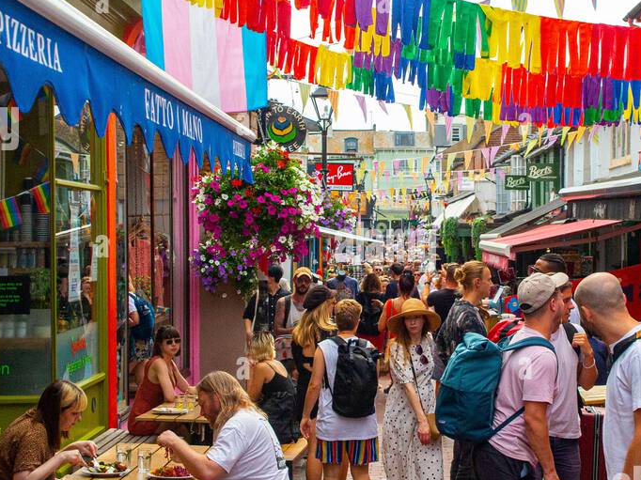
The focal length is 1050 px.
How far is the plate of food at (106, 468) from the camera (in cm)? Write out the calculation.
Endpoints: (80, 468), (130, 471)
Actual span ~ 29.8 cm
Span in the image = sqrt((130 - 80)**2 + (471 - 468)**2) = 50 px
Depth = focal length * actual span / span in the image = 1050 * 29.8 / 50 = 625.8 cm
